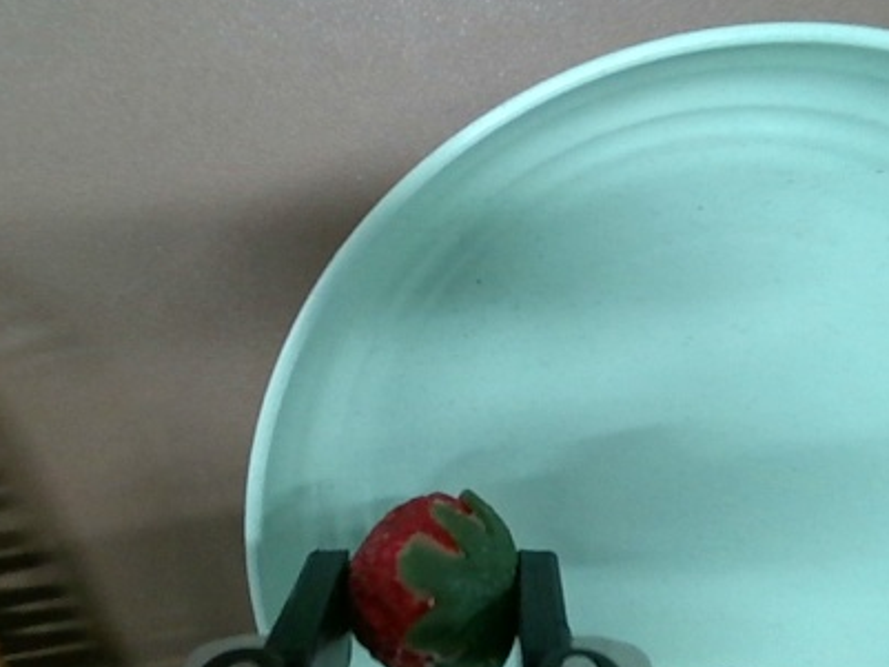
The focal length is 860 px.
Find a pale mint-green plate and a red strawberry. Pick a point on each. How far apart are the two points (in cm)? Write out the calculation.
Pale mint-green plate: pixel (790, 322), depth ≈ 17.9 cm
Red strawberry: pixel (435, 568), depth ≈ 14.1 cm
Difference across the image ≈ 8.1 cm
Depth difference = 17.9 − 14.1 = 3.8 cm
Distance = √(difference across the image² + depth difference²) = √(8.1² + 3.8²) = 8.9 cm
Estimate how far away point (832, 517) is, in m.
0.187
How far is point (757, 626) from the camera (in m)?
0.192
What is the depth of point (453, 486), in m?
0.185
